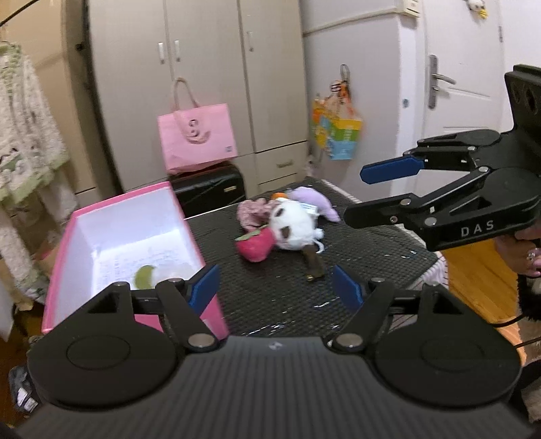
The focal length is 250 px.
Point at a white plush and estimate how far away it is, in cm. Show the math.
Position in the image: (291, 224)
Edge pixels: (295, 249), (296, 201)
Size in pixels = sqrt((296 - 295)**2 + (249 - 201)**2) = 48 px
True size ~ 8.0 cm
Distance from the camera = focal length * true size / size in pixels = 250 * 8.0 / 48 = 41.7 cm
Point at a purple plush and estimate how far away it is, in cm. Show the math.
Position in the image: (308, 196)
Edge pixels: (293, 189), (337, 213)
Size in pixels = sqrt((337 - 293)**2 + (213 - 189)**2) = 50 px
True size ~ 9.8 cm
Distance from the camera = focal length * true size / size in pixels = 250 * 9.8 / 50 = 49.0 cm
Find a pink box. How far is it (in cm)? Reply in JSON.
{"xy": [113, 236], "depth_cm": 42.1}
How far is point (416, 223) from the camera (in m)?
0.122
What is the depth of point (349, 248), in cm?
41.5
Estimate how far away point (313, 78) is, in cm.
121.3
